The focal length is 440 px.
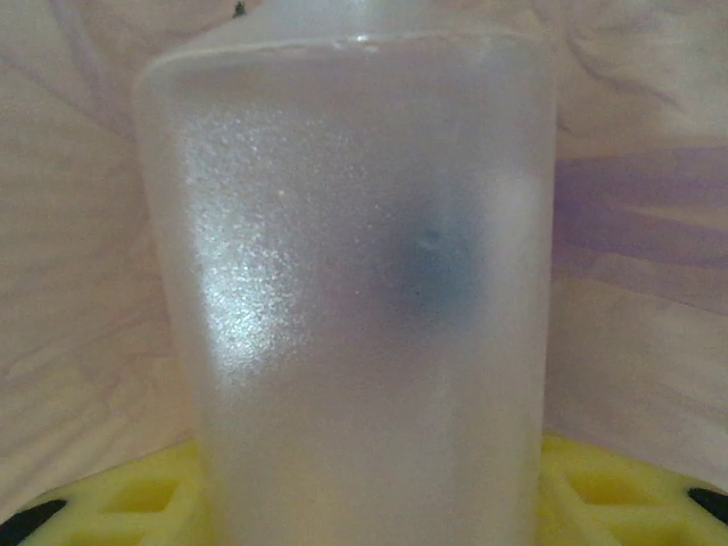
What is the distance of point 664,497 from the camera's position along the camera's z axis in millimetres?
69

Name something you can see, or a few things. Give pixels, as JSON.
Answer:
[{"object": "frosted clear plastic bottle", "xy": [364, 296]}]

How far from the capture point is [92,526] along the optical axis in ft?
0.205

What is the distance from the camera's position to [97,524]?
2.47 inches

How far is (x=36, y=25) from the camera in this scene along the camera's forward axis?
195 mm

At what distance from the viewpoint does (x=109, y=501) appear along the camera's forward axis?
2.69 inches
